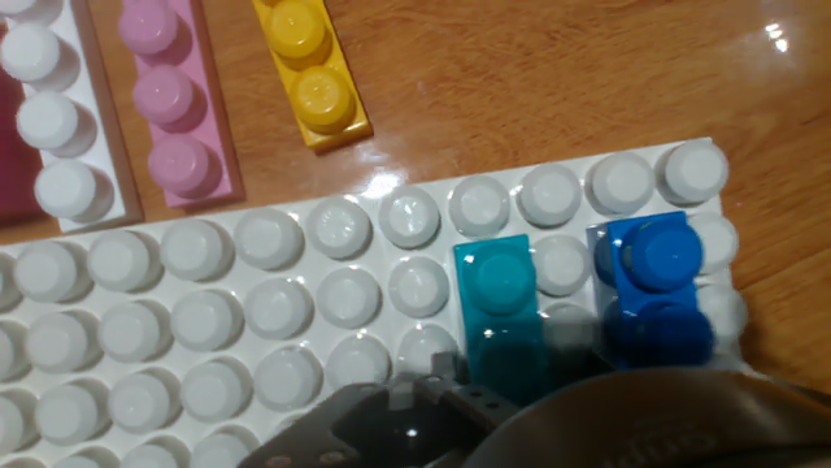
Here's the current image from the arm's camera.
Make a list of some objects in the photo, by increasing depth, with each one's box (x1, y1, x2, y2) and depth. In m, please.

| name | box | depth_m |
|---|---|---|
| blue toy brick | [588, 212, 714, 368] | 0.222 |
| blue toy brick | [454, 235, 552, 404] | 0.238 |
| white toy brick baseplate | [0, 139, 747, 468] | 0.253 |
| pink toy brick | [118, 0, 244, 208] | 0.257 |
| white toy brick baseplate | [0, 0, 142, 233] | 0.258 |
| yellow toy brick | [253, 0, 373, 151] | 0.269 |
| pink toy brick | [0, 69, 44, 225] | 0.273 |

